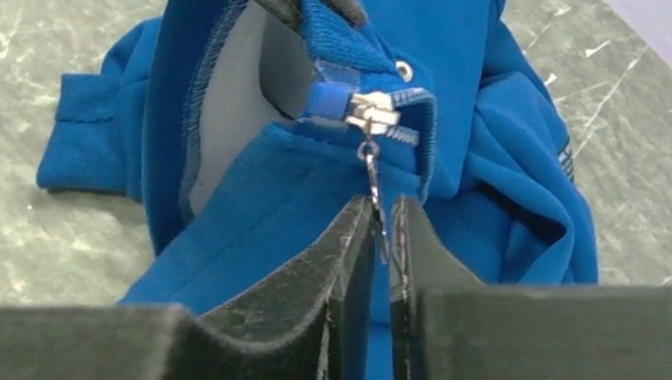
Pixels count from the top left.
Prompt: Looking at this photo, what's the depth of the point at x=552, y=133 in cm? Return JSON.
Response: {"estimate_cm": 49.0}

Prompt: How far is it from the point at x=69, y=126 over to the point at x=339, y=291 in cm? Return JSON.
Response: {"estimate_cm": 37.9}

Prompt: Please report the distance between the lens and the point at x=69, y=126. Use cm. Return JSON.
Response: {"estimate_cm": 41.7}

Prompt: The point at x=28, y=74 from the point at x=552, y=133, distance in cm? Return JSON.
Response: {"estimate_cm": 41.0}

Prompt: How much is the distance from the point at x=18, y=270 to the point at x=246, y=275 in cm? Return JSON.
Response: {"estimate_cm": 27.1}

